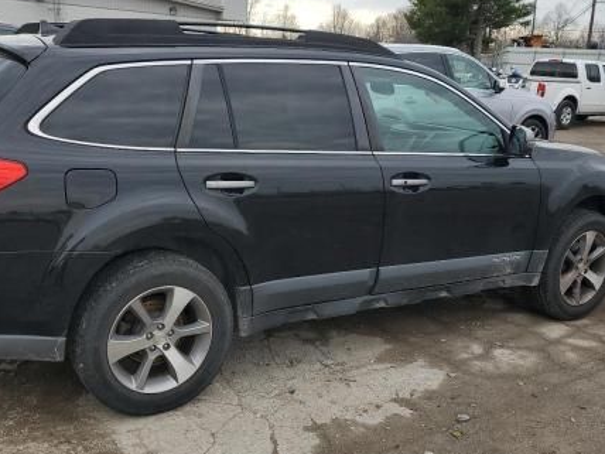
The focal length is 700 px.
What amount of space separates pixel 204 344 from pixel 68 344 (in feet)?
2.08

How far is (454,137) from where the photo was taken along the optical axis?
423 cm

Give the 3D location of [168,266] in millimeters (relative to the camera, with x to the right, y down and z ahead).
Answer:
(-610, 181, 3150)

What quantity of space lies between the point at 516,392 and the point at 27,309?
2.54 metres

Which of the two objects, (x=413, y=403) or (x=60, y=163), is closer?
(x=60, y=163)

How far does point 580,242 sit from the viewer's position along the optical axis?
4713 millimetres

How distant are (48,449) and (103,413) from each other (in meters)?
0.35

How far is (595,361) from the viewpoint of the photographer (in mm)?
4264

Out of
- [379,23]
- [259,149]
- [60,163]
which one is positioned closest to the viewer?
[60,163]

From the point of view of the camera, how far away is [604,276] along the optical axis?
4.92m

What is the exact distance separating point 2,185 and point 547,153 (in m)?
3.34

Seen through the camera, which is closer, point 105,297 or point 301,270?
point 105,297

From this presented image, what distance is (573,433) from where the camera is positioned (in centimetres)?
343

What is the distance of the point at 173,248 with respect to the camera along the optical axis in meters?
3.22

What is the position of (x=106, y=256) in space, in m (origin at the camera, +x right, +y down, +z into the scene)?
(-0.86, 0.13, 3.00)

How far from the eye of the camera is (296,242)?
354 centimetres

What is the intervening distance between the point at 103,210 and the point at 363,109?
5.17 feet

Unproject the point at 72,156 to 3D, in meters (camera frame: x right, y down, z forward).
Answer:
(-0.98, -0.30, 2.94)

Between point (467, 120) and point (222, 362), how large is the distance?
2.08 meters

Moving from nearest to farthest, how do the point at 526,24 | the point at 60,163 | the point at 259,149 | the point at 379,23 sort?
the point at 60,163
the point at 259,149
the point at 526,24
the point at 379,23

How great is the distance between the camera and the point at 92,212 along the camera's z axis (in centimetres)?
295

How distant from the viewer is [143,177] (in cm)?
307

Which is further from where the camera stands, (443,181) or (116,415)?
(443,181)
